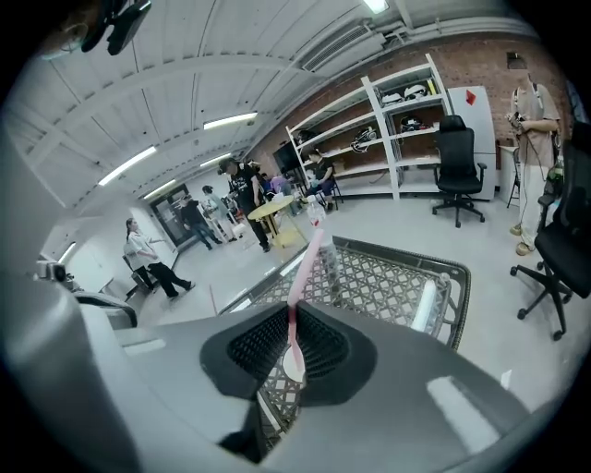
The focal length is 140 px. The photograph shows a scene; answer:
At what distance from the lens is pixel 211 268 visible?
2595 millimetres

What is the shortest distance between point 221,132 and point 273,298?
4.54 meters

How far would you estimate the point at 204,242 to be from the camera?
3751mm

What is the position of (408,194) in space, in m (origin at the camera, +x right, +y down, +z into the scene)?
(1.967, -0.711, 1.973)

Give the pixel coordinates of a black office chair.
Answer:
[458, 158]

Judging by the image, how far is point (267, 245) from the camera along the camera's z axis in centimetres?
230.9

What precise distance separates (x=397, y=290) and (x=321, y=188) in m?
2.49

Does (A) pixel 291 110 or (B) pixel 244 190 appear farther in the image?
(A) pixel 291 110

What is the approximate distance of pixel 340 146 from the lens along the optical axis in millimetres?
2719

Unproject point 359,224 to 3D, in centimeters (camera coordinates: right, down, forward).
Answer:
(91.9, -15.0, 187.1)

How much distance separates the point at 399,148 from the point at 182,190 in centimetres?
722.3

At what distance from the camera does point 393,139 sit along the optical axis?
174.1 centimetres

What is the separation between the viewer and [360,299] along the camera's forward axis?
1.144 feet

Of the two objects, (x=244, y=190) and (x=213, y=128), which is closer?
(x=244, y=190)

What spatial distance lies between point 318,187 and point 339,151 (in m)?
0.81

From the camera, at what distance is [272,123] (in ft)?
11.81

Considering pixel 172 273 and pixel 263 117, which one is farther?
pixel 263 117

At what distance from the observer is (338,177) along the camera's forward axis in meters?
3.31
